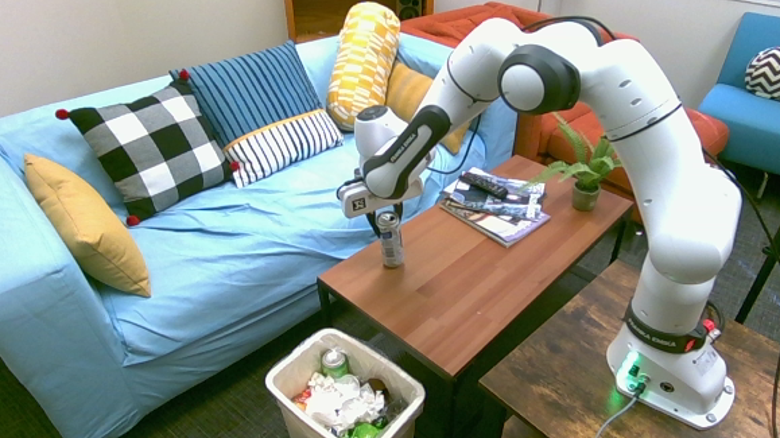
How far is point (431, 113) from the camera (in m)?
0.927
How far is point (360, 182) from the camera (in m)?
1.210
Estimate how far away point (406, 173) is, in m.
1.014
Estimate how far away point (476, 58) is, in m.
0.863
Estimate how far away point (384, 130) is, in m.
1.101
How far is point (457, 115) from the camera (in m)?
0.930
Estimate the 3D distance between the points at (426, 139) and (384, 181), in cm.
13.2
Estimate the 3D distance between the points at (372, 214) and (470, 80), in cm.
49.0
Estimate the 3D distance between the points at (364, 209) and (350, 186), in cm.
6.9
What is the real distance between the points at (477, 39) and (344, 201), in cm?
50.4
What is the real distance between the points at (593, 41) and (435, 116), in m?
0.278
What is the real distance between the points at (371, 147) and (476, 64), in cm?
33.6
